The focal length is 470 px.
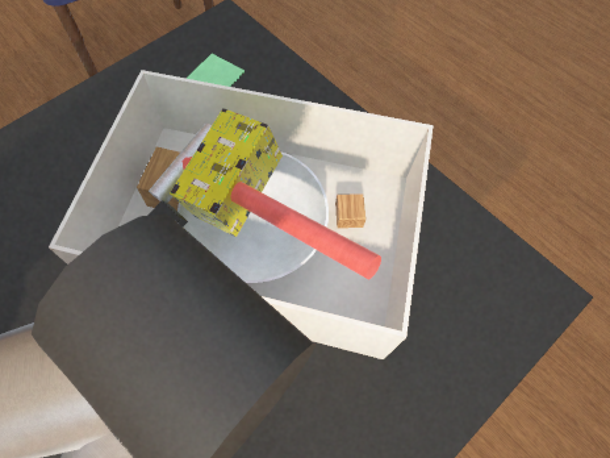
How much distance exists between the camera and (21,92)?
1.494 meters

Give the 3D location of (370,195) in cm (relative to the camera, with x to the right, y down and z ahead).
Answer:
(9.1, -4.8, 66.1)

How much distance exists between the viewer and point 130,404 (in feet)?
0.668

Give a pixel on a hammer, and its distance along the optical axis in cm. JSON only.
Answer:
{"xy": [278, 216], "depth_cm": 48.0}

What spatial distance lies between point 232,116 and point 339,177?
0.199m

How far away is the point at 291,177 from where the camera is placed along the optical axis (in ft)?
2.059

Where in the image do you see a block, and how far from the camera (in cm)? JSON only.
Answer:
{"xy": [350, 211], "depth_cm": 61.7}

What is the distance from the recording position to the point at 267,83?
745 millimetres

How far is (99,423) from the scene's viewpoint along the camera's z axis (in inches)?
9.15

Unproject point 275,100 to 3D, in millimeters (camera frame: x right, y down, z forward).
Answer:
(-38, -163, 585)

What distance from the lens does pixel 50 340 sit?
223 mm

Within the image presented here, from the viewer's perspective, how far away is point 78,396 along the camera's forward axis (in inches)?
8.99

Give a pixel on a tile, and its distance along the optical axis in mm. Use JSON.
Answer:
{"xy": [217, 71], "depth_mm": 749}

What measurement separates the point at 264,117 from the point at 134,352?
464 mm

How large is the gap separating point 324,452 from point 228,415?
37.5 centimetres

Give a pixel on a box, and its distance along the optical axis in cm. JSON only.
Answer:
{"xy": [225, 167], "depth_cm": 51.7}

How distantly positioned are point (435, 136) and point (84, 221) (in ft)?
3.893

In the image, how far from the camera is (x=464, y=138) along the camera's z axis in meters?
1.476
